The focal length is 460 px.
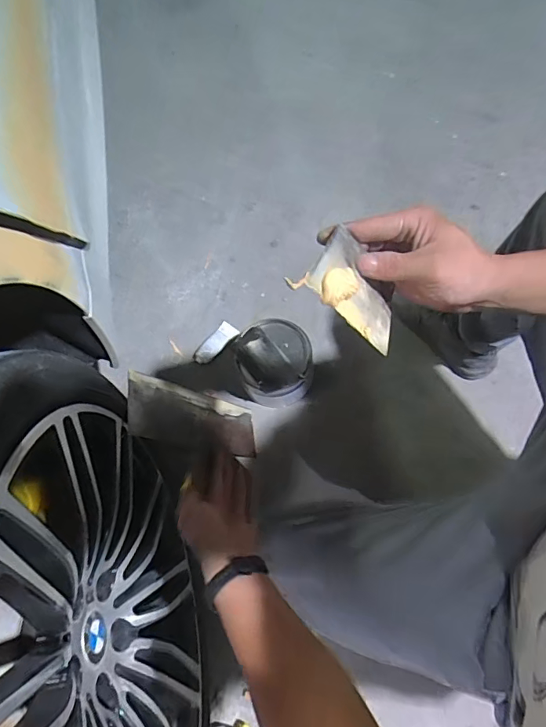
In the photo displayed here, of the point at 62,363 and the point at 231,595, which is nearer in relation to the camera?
the point at 231,595

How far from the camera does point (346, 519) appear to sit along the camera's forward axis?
0.60 meters

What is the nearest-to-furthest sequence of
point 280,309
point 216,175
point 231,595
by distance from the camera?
point 231,595 < point 280,309 < point 216,175

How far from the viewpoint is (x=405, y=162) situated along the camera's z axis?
116.7cm

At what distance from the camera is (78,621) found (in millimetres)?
481

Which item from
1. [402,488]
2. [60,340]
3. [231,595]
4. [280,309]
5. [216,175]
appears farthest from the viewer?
[216,175]

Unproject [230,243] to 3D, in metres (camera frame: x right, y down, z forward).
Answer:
(-0.100, -0.282, 1.070)

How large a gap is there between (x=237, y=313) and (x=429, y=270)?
2.238 feet

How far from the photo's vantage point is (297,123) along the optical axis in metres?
1.18

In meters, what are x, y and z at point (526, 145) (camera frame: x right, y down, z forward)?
(0.711, -0.612, 1.283)

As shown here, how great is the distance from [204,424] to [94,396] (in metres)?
0.24

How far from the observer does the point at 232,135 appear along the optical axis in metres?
1.12

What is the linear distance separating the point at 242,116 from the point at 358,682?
3.899 feet

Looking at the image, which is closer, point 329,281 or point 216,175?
point 329,281

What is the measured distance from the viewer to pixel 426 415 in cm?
85.6

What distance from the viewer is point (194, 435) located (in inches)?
30.00

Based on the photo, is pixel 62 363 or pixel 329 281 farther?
pixel 62 363

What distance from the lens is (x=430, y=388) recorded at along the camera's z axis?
92.8 cm

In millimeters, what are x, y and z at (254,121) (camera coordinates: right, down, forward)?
(-45, -590, 1117)

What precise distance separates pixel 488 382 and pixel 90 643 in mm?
793

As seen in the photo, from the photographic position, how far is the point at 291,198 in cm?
115.9

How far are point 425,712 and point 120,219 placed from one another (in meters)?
1.15

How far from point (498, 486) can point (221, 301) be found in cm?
68.9
